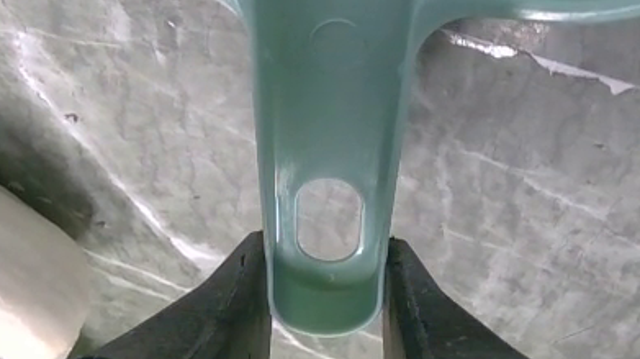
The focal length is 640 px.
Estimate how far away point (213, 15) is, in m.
0.14
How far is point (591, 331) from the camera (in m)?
0.22
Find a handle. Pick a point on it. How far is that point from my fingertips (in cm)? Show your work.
Where the fingertips would meet: pixel (334, 251), depth ~ 14.9 cm
Handle: pixel (334, 48), depth ~ 10.8 cm
Ahead = object depth - fingertip depth = 10.8 - 14.9 = -4.1 cm
Right of the fingertips ~ 0.2 cm
Down from the fingertips ~ -3.9 cm
Straight-line distance = sqrt(ahead**2 + right**2 + down**2) = sqrt((-4.1)**2 + 0.2**2 + (-3.9)**2) = 5.7 cm
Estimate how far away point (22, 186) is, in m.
0.20
